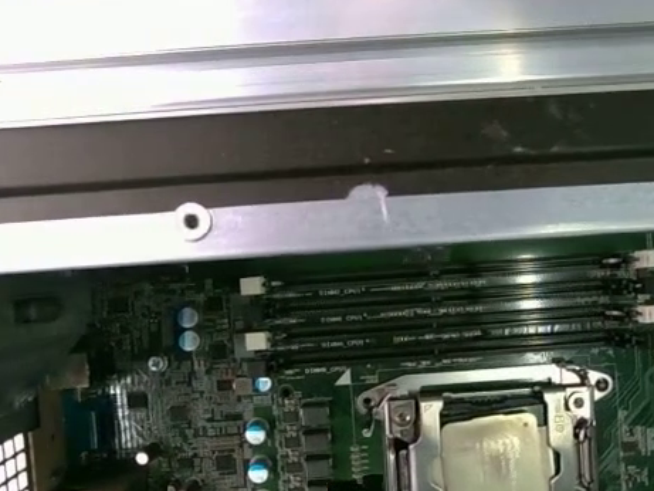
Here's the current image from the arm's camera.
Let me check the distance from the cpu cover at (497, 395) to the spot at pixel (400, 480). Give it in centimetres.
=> 5.0
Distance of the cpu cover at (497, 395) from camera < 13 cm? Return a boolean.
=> false
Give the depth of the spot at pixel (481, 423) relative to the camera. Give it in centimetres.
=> 21.2
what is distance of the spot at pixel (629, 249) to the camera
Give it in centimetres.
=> 22.1
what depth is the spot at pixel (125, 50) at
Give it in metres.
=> 0.247
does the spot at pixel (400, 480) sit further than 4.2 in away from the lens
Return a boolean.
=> true
